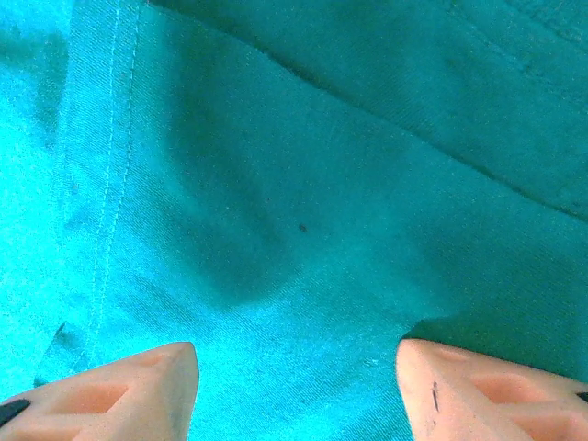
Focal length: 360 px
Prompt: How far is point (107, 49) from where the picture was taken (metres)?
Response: about 0.097 metres

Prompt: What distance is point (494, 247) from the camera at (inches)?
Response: about 3.0 inches

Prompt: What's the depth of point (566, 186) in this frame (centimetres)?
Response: about 7.0 centimetres

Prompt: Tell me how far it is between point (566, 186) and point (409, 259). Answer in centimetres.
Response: about 3.4 centimetres

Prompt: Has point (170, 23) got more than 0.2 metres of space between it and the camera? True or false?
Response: false

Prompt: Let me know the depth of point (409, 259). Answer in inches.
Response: about 3.2 inches

